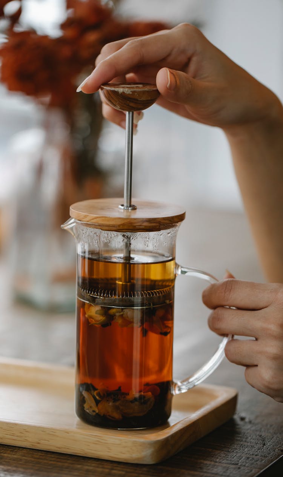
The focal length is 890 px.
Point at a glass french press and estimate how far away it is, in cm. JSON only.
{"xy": [128, 298], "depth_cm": 67.5}
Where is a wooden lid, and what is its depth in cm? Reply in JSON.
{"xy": [128, 218], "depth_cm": 65.6}
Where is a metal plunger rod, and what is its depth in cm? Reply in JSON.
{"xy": [129, 104], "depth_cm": 69.1}
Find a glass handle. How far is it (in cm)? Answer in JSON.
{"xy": [217, 354], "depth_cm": 73.1}
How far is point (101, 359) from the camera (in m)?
0.687
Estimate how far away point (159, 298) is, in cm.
68.8
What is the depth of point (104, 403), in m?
0.690
